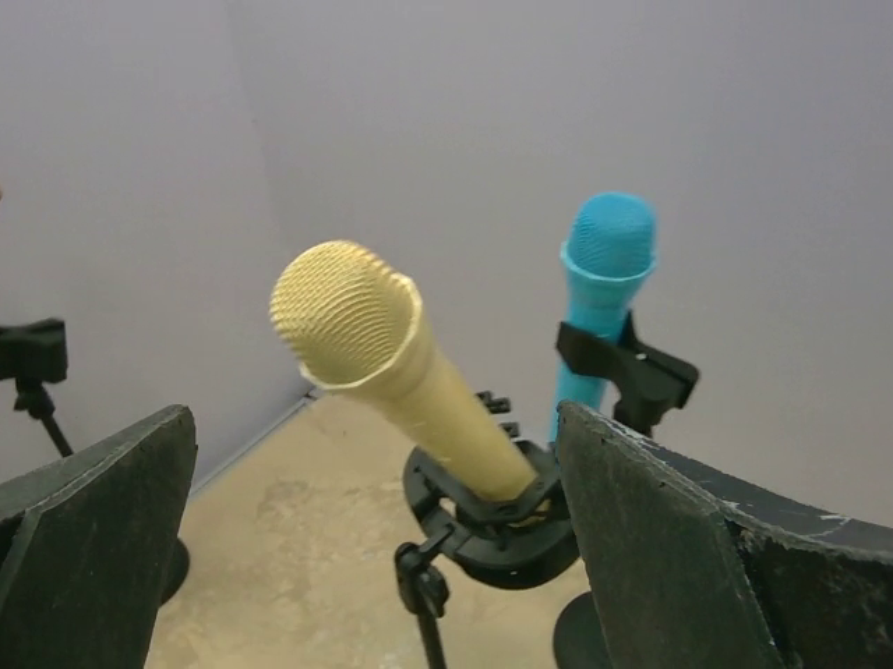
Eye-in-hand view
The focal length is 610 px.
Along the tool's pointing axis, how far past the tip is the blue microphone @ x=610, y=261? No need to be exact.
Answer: 168 mm
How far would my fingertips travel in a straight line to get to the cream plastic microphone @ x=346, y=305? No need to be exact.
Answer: 55 mm
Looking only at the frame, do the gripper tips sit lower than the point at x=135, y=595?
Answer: no
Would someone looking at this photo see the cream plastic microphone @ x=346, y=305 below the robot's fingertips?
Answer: no
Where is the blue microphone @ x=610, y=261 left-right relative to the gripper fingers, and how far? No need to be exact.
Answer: 126 mm to the right
